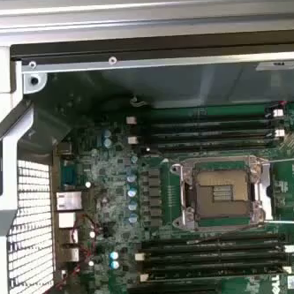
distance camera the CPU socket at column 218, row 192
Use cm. 35.0 centimetres
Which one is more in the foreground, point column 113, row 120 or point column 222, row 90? Point column 222, row 90
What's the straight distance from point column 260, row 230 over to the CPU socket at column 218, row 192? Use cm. 5.8 centimetres
